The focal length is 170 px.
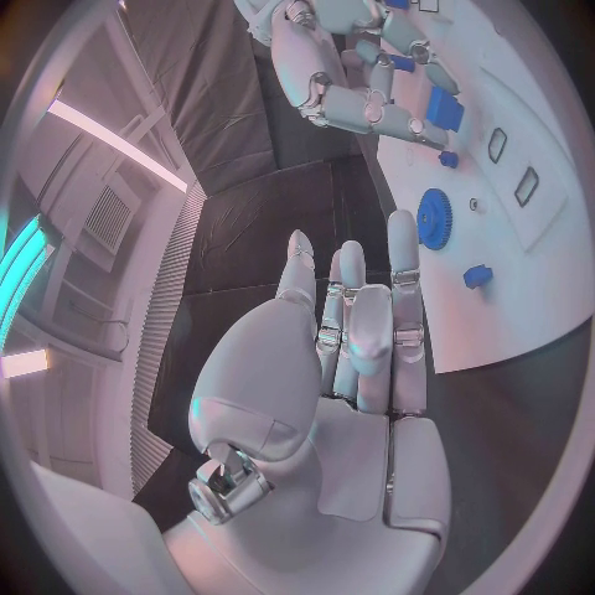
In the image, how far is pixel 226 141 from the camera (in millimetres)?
949

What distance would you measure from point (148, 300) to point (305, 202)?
61.22 inches

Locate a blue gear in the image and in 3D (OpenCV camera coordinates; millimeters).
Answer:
(435, 217), at (153, -73, 145)

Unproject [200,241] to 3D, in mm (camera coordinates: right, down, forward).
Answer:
(-796, -365, 1185)

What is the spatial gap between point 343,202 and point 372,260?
1.132 feet

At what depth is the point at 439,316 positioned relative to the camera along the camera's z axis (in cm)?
17.0

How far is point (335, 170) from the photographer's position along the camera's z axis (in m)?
0.990

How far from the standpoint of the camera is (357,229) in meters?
0.797

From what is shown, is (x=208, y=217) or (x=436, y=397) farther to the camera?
(x=208, y=217)

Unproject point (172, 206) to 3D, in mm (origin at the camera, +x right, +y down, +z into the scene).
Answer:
(-1573, -912, 1634)

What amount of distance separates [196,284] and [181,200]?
4.171 feet

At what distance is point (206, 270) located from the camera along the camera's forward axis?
3.418 feet

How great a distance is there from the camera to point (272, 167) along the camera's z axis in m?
1.141

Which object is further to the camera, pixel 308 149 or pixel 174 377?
pixel 308 149

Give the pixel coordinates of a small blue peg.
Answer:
(476, 277)

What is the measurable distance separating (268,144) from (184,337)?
46.51 inches

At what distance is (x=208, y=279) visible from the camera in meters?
1.005

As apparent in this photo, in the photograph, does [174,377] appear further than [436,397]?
Yes

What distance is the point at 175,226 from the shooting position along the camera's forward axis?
1.462 meters
